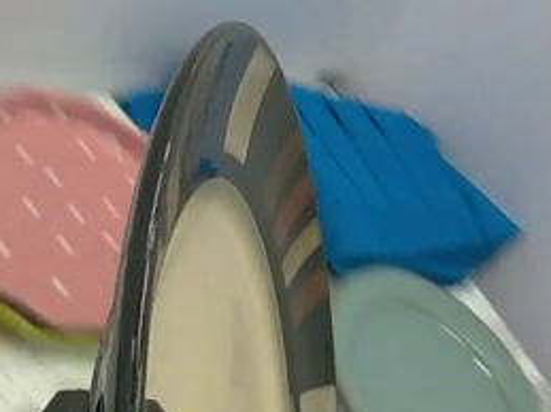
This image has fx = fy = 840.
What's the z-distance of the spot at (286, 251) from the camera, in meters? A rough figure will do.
Around 0.25 meters.
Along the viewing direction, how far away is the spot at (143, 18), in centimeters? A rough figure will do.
The depth is 69 centimeters.
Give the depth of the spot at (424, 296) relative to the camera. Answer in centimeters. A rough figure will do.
Its depth is about 74 centimeters.
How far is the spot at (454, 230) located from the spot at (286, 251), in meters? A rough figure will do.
Straight line: 0.56 meters.
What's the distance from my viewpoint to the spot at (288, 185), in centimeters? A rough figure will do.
The spot at (288, 185) sits about 25 centimeters away.
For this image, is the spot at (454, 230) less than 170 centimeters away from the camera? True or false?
True
